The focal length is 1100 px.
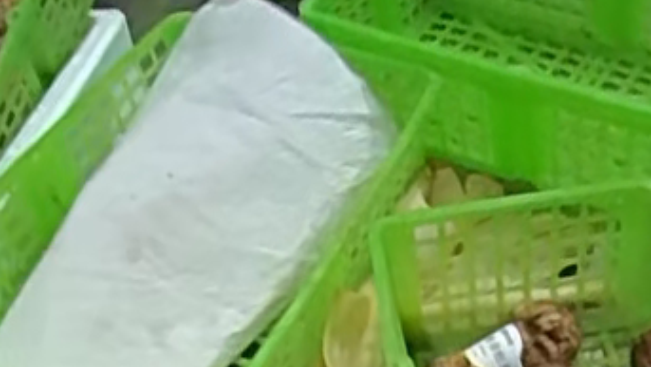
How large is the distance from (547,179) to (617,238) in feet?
0.389

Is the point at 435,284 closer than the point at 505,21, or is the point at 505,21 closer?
the point at 435,284

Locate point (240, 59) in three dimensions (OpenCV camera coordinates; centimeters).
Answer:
(-5.7, -8.3, 74.6)

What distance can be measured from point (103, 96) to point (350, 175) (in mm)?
170

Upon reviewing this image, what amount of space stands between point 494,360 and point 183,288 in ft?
0.636

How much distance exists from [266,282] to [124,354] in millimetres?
97

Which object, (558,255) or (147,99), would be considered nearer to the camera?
(558,255)

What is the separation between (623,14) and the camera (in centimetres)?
85.7

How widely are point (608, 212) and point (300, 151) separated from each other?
0.653 feet

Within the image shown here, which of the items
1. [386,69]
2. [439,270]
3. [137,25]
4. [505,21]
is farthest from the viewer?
[137,25]

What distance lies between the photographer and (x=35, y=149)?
68.8 centimetres

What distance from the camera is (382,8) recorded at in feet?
2.782

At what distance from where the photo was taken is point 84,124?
28.62 inches

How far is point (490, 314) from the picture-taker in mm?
673

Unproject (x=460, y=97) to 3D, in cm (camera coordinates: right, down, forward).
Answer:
(9.0, -5.7, 72.8)

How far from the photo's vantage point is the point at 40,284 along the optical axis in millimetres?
651

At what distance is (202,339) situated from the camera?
26.48 inches

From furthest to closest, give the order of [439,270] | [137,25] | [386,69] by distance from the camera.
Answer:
[137,25] → [386,69] → [439,270]

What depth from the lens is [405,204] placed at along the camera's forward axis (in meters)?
0.725

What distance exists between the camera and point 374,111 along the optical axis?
0.731 m

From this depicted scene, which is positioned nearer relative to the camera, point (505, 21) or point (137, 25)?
point (505, 21)

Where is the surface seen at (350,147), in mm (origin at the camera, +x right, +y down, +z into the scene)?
(16, -24, 724)

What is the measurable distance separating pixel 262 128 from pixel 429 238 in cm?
14.5
